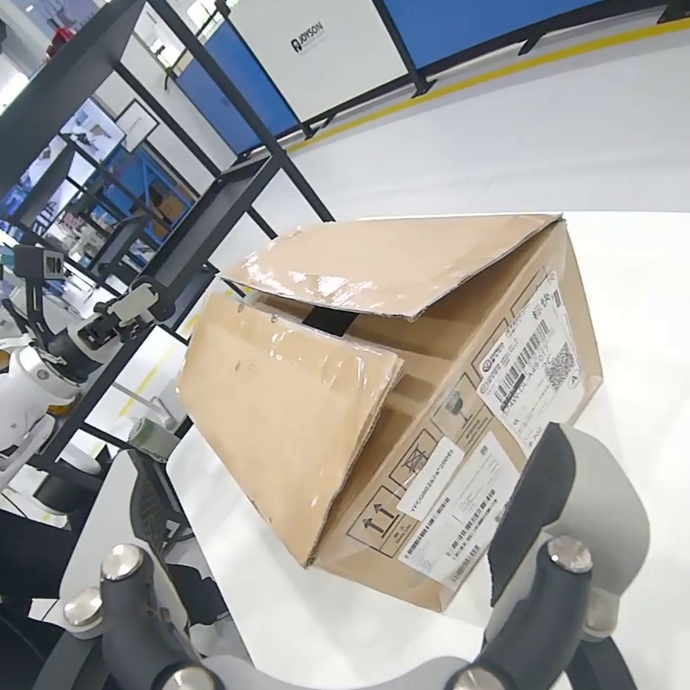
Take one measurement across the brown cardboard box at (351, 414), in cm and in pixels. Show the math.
Actual span ~ 23.2 cm
Endpoints: (273, 529), (489, 215)
Span in pixels = sqrt((489 - 273)**2 + (529 - 215)**2) = 381 px
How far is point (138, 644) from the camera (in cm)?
6.4
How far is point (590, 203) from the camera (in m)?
1.29
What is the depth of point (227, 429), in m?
0.30
